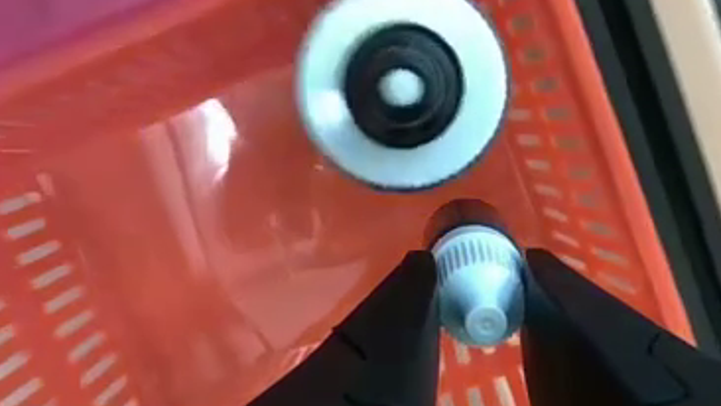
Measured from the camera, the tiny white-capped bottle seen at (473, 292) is 96 mm away.
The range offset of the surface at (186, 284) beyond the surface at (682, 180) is 29 mm.
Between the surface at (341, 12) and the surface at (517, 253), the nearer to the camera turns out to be the surface at (341, 12).
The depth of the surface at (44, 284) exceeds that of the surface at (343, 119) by 93 mm.
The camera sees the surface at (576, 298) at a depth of 82 mm.
